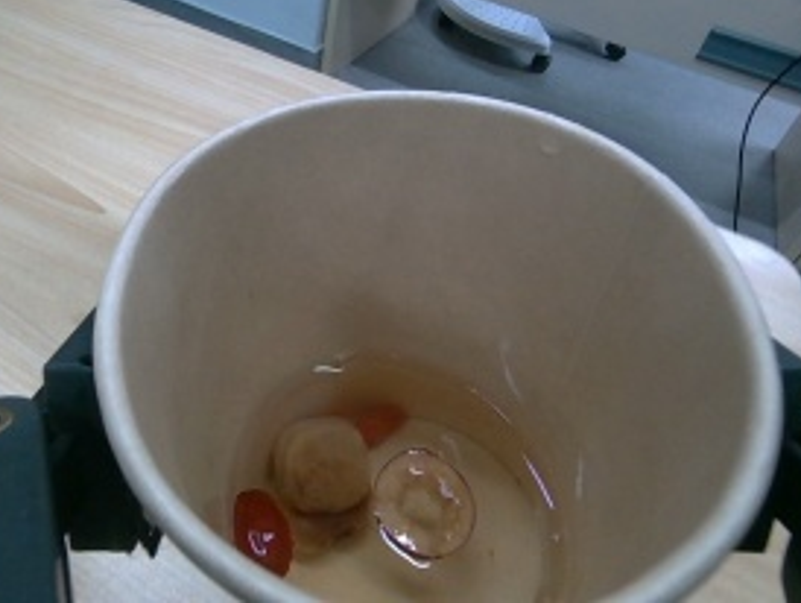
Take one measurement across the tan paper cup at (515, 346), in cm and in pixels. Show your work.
Actual size ≈ 7.2 cm
Endpoints: (97, 346), (770, 346)
Size in pixels = 770 - 97 = 673 px
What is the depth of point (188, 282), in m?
0.09
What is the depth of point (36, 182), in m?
0.30
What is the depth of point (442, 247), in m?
0.11
